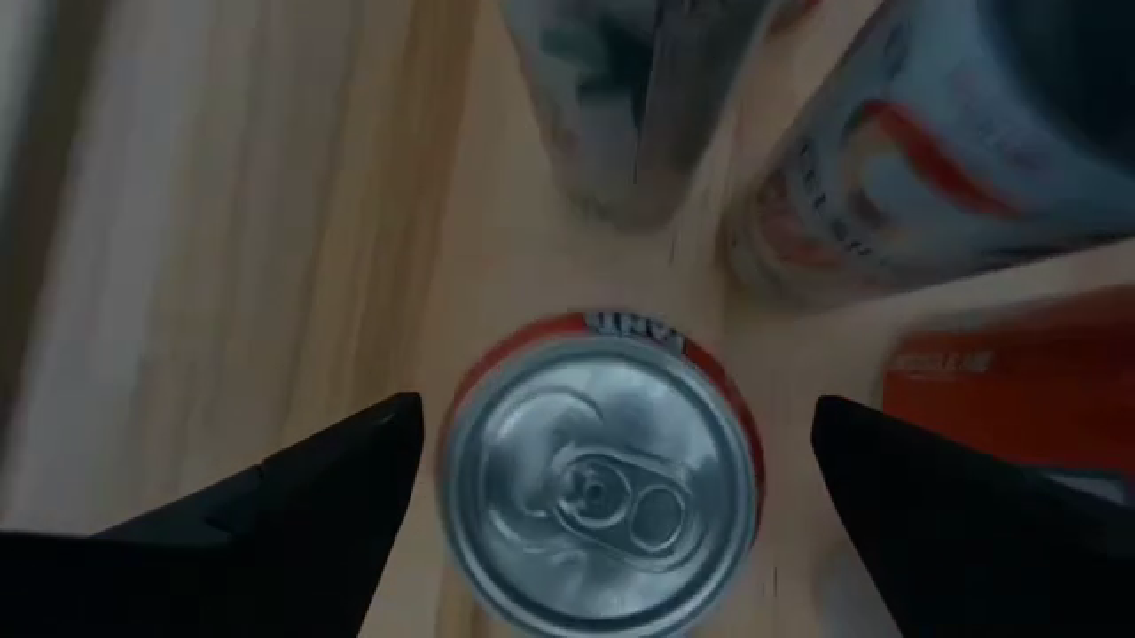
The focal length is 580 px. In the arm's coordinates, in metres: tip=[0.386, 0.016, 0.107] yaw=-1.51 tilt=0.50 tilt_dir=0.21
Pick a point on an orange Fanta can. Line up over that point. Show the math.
Orange Fanta can: at (603, 488)
Spot straight below the gripper: (624, 424)
Error right in the image: about -0.004 m
Error up in the image: about -0.011 m
Image right, in the arm's axes = (cos(yaw), sin(yaw)) = (cos(-1.51), sin(-1.51)) = (0.061, -0.998)
Image up, in the arm's axes = (-sin(yaw), cos(yaw)) = (0.998, 0.061)
Move = error right * image right + error up * image up = -0.004 * (0.061, -0.998) + (-0.011) * (0.998, 0.061) = (-0.011, 0.003) m
New position = tip + move = (0.386, 0.016) + (-0.011, 0.003) = (0.375, 0.019) m
Length of the move = sqrt((-0.011)^2 + 0.003^2) = 0.011 m
Lined up already (within 0.02 m)? 0.011 < 0.02, so yes
